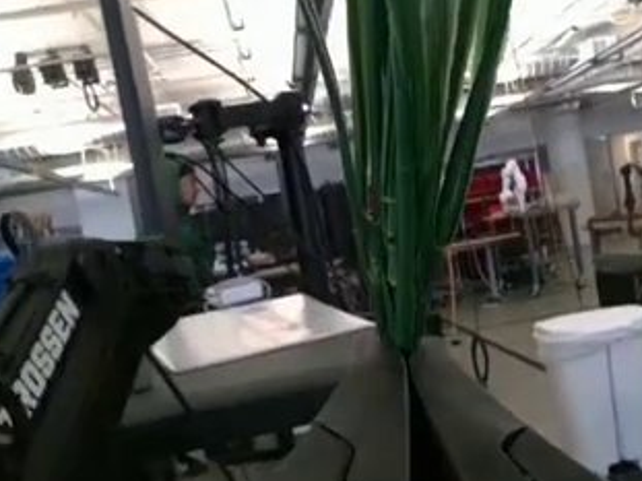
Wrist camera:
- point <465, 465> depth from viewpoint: 0.07 m
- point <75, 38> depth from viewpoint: 4.30 m
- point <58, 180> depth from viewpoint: 4.38 m
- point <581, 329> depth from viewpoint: 2.38 m
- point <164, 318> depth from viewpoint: 0.47 m
